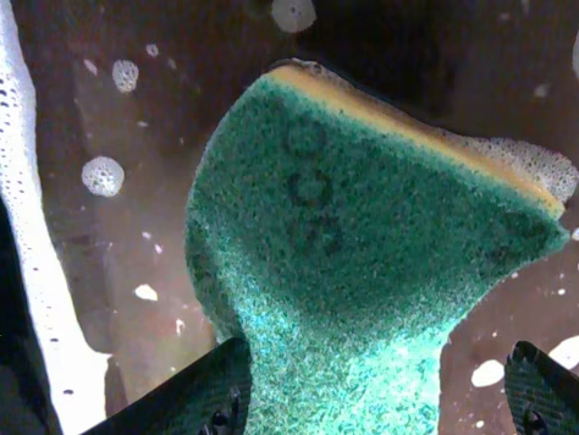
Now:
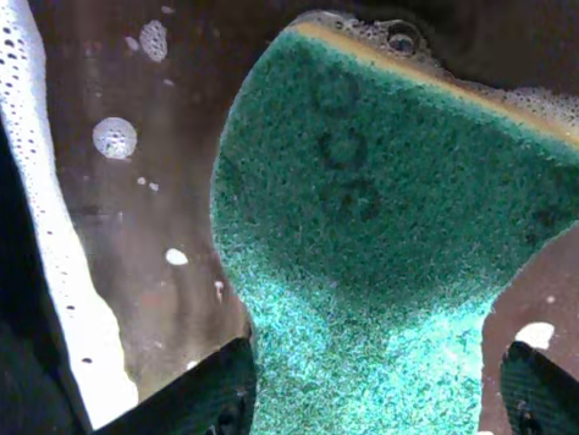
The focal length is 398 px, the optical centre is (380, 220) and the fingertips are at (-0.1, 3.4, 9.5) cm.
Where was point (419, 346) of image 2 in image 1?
[379, 374]
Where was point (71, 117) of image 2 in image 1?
[58, 159]
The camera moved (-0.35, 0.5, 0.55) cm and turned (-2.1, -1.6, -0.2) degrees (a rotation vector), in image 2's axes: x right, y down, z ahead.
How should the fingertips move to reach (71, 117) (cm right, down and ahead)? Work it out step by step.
Match in image 1: (58, 159)
Lens distortion: small
With the camera's turn undone = (58, 159) rotated by (2.1, 1.6, 0.2) degrees = (74, 144)
Shift in y = 144 - 117 = 27 px
Pixels from centre = 144 - 220 = -76 px
Depth = (focal length * move down - pixels from centre * move ahead) / shift = (398 * 0.5 - (-76) * 0.55) / 27 = (199 - (-41.8)) / 27 = 240.8 / 27 = 8.9 cm
Right of the camera = (x - centre x) * depth / focal length = (71 - 380) * 8.9 / 398 = -6.9 cm
Down from the camera = (y - centre y) * depth / focal length = (117 - 220) * 8.9 / 398 = -2.3 cm
Offset = (right, down, depth) - fingertips = (-6.9, -2.3, 8.9) - (-0.1, 3.4, 9.5) = (-6.8, -5.7, -0.6) cm
If I closed now, would that point be between the fingertips? no
